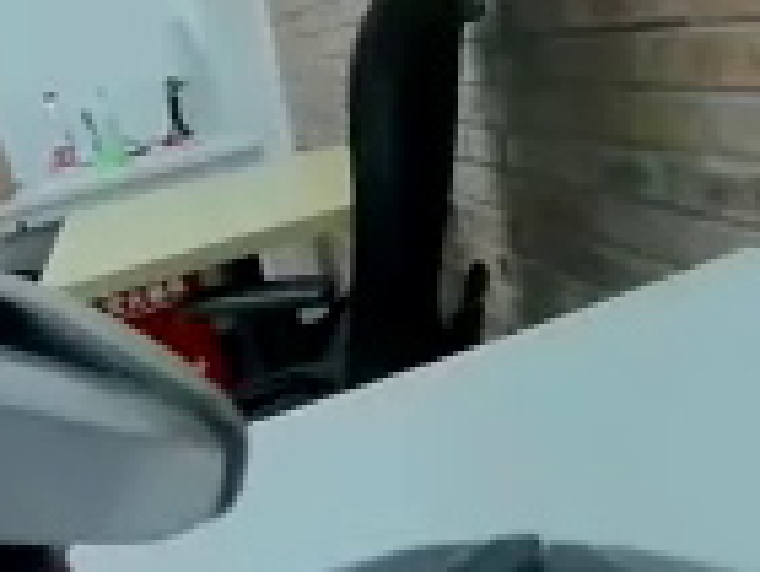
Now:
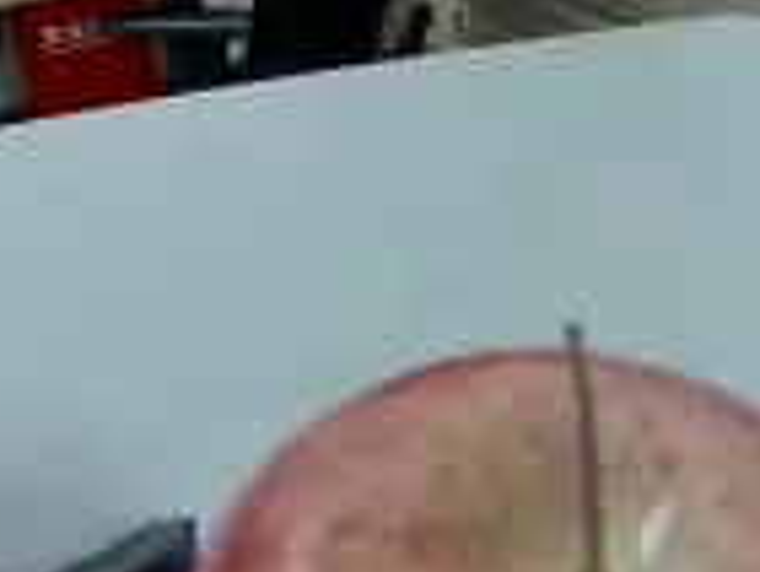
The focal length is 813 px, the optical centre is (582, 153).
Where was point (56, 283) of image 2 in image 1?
[284, 571]
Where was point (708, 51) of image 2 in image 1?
[742, 287]
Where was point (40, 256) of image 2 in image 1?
[262, 551]
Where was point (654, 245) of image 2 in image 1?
[714, 478]
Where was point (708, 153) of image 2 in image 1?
[743, 393]
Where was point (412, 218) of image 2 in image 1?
[534, 484]
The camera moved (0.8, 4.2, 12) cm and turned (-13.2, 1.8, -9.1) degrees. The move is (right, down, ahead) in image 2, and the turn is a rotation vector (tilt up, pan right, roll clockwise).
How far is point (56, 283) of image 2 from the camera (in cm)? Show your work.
In image 1: (284, 571)
Lens distortion: too large to triangulate
Estimated depth ~ 24.8 cm
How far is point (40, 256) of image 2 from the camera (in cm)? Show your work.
In image 1: (262, 551)
Lens distortion: too large to triangulate
Estimated depth ~ 26.1 cm
